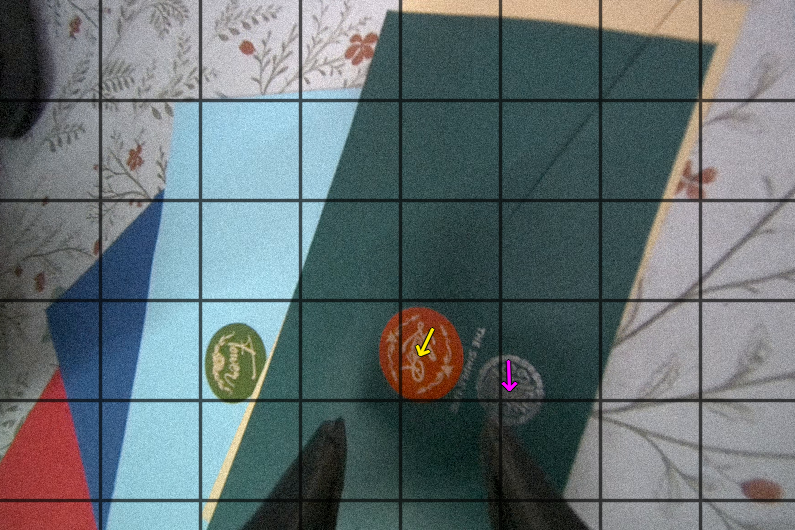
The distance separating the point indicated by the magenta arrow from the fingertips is 3 centimetres.
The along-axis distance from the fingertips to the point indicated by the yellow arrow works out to 2 centimetres.
